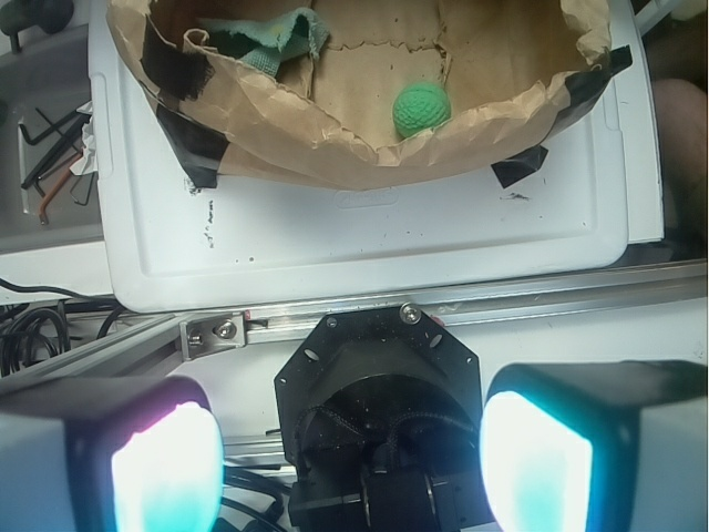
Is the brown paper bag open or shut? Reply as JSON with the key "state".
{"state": "open"}

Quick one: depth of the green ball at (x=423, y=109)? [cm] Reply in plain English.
That's 24.7 centimeters.

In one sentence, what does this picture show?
A robot's-eye view looks down on a workbench where an open brown paper bag holding a green ball and a green cloth sits on a white plastic surface, with metal rails, black hardware and two glowing gripper fingers below.

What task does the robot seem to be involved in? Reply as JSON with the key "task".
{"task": "picking items out of a paper bag or placing them into it"}

